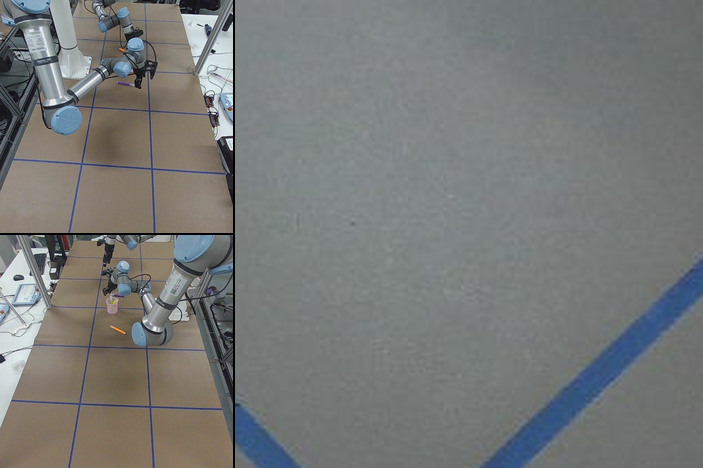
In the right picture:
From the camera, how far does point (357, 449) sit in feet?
1.120

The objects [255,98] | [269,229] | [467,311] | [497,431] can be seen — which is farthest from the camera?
[255,98]

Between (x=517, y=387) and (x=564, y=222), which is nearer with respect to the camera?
(x=517, y=387)

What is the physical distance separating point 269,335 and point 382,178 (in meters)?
0.075

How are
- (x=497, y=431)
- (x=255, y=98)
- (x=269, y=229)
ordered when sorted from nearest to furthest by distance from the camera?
(x=497, y=431) → (x=269, y=229) → (x=255, y=98)

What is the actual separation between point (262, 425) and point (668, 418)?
0.136m

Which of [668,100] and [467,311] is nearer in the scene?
[467,311]

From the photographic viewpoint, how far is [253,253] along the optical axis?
1.267ft

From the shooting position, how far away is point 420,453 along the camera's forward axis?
1.109ft

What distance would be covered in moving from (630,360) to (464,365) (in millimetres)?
57

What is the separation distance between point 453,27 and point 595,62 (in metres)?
0.062

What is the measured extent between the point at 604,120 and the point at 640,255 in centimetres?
6.2

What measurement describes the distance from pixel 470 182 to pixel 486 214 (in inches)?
0.61

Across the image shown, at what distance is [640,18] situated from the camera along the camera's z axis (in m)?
0.425

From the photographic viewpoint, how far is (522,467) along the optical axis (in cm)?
33.2

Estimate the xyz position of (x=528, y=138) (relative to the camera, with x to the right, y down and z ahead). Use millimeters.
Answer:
(23, -37, 399)

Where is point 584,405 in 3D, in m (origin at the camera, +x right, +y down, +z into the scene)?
(0.039, 0.057, 0.340)

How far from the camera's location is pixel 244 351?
0.366 meters

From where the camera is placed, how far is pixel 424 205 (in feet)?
1.275

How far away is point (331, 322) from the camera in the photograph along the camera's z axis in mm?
367

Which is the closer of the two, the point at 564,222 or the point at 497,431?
the point at 497,431

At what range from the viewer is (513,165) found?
39.4cm

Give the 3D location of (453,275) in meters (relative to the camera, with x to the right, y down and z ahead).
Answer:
(-0.005, 0.015, 0.371)
